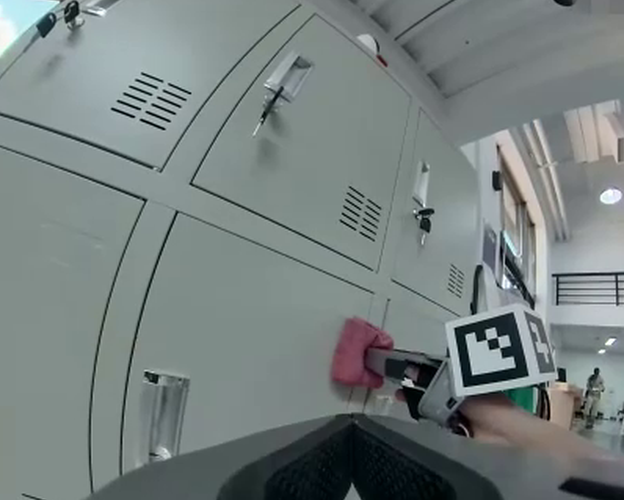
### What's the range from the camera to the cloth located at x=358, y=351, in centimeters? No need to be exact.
26 cm

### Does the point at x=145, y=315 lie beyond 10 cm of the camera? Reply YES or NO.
YES

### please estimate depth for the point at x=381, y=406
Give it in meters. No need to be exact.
0.30 m

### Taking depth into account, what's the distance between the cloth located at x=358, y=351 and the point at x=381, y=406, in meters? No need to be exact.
0.13 m

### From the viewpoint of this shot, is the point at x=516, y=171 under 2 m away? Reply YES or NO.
NO

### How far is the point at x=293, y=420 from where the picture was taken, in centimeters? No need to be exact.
23 cm

